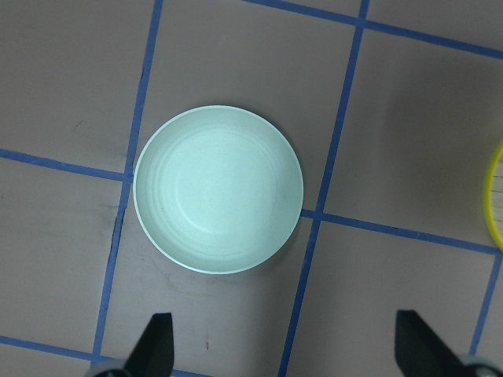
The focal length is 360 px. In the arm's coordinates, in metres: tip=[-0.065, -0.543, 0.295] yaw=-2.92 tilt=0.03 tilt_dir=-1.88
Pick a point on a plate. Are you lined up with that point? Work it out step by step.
Plate: at (218, 186)
Going straight down, the gripper lands at: (260, 216)
Offset right in the image ~ -0.052 m
Offset up in the image ~ 0.038 m
Image right, in the arm's axes = (cos(yaw), sin(yaw)) = (cos(-2.92), sin(-2.92)) = (-0.976, -0.220)
Image up, in the arm's axes = (-sin(yaw), cos(yaw)) = (0.220, -0.976)
Move = offset right * image right + offset up * image up = -0.052 * (-0.976, -0.220) + 0.038 * (0.220, -0.976) = (0.059, -0.026) m
New position = tip + move = (-0.065, -0.543) + (0.059, -0.026) = (-0.006, -0.569) m
Length of the move = sqrt(0.059**2 + (-0.026)**2) = 0.064 m
Lined up (within 0.02 m)? 0.064 >= 0.02, so no
